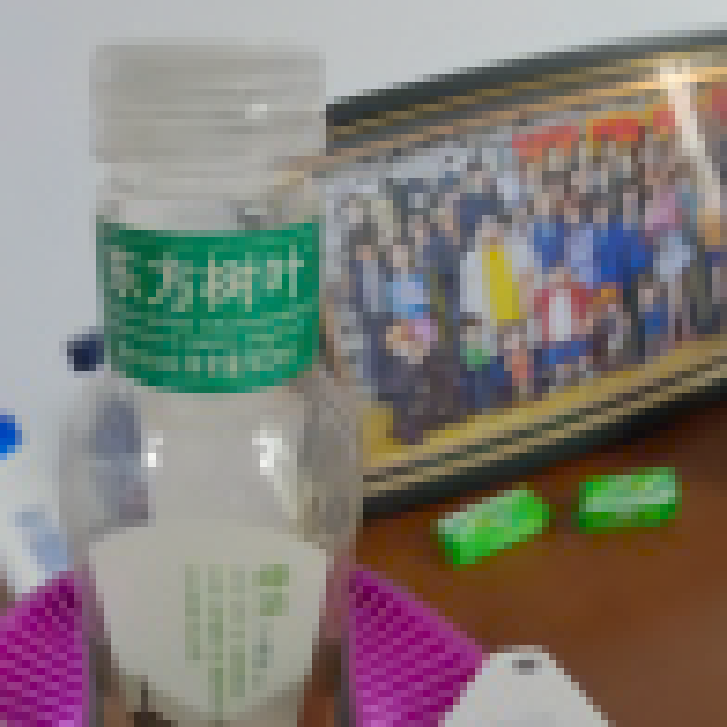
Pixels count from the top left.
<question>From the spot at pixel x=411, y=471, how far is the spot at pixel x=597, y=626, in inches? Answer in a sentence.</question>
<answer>The segment joining the spot at pixel x=411, y=471 and the spot at pixel x=597, y=626 has a length of 8.9 inches.</answer>
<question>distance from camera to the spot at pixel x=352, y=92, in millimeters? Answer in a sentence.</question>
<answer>From the viewpoint of this photo, the spot at pixel x=352, y=92 is 536 millimeters away.</answer>
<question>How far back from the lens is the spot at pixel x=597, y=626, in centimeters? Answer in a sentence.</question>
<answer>Relative to the camera, the spot at pixel x=597, y=626 sits at a depth of 38.4 centimeters.</answer>
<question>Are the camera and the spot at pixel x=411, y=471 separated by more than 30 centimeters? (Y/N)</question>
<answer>Y</answer>
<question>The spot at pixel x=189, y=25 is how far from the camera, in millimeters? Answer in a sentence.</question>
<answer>Seen from the camera, the spot at pixel x=189, y=25 lies at a depth of 494 millimeters.</answer>
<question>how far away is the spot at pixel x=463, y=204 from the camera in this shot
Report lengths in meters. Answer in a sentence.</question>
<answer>The estimated depth of the spot at pixel x=463, y=204 from the camera is 0.528 meters.</answer>
